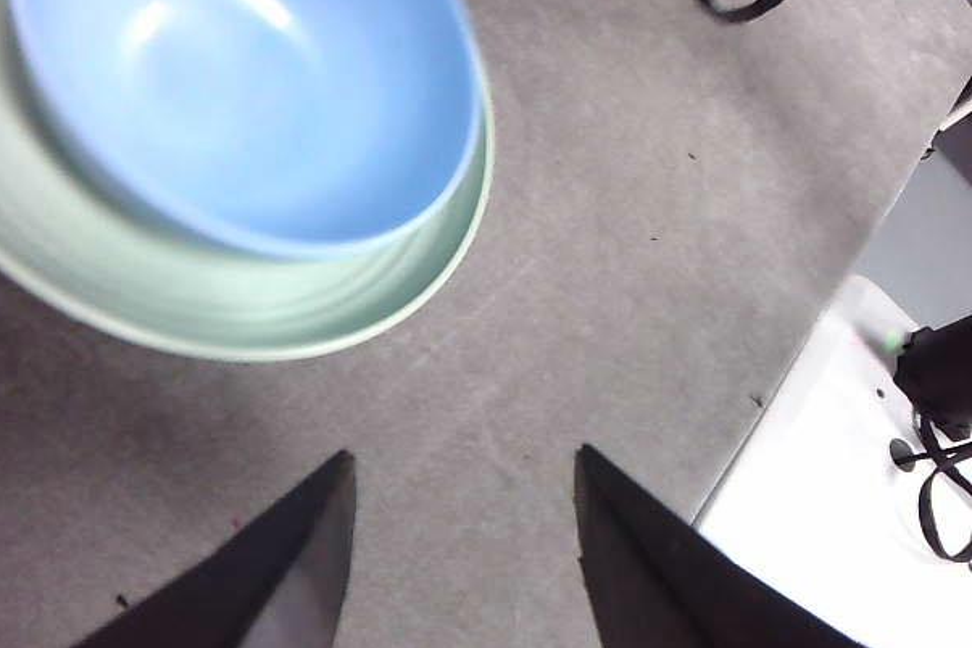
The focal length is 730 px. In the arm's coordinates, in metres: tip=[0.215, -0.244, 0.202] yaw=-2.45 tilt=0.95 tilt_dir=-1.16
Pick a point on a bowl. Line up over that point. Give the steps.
Bowl: at (249, 68)
Going straight down, the gripper lands at: (293, 613)
Error right in the image: about -0.052 m
Error up in the image: about 0.179 m
Image right, in the arm's axes = (cos(yaw), sin(yaw)) = (cos(-2.45), sin(-2.45)) = (-0.770, -0.638)
Image up, in the arm's axes = (-sin(yaw), cos(yaw)) = (0.638, -0.770)
Move = error right * image right + error up * image up = -0.052 * (-0.770, -0.638) + 0.179 * (0.638, -0.770) = (0.154, -0.105) m
New position = tip + move = (0.215, -0.244) + (0.154, -0.105) = (0.369, -0.349) m
Distance to move = sqrt(0.154^2 + (-0.105)^2) = 0.186 m
Lined up before the move (within 0.02 m)? 0.186 >= 0.02, so no
